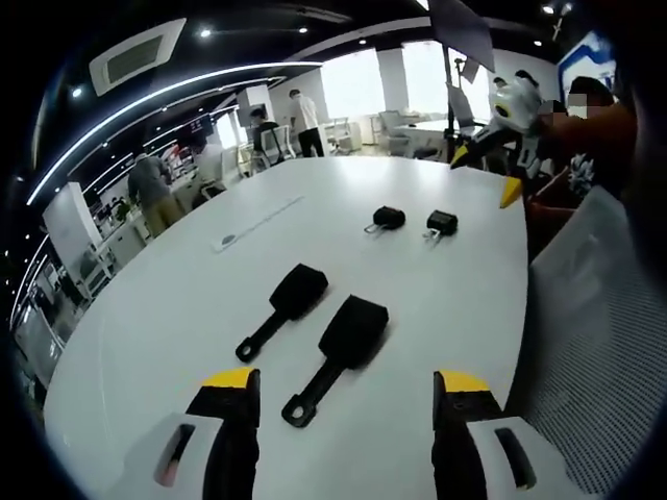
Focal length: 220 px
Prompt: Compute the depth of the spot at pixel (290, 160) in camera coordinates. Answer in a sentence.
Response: The spot at pixel (290, 160) appears at a camera distance of 1060 millimetres.

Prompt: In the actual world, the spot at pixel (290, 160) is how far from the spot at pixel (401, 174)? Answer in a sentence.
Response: The spot at pixel (290, 160) and the spot at pixel (401, 174) are 702 millimetres apart.

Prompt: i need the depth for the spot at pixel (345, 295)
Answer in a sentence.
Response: The camera sees the spot at pixel (345, 295) at a depth of 298 millimetres.

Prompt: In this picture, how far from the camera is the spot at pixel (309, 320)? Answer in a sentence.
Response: The camera sees the spot at pixel (309, 320) at a depth of 277 millimetres.

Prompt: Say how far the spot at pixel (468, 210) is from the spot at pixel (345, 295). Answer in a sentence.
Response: The segment joining the spot at pixel (468, 210) and the spot at pixel (345, 295) has a length of 325 millimetres.

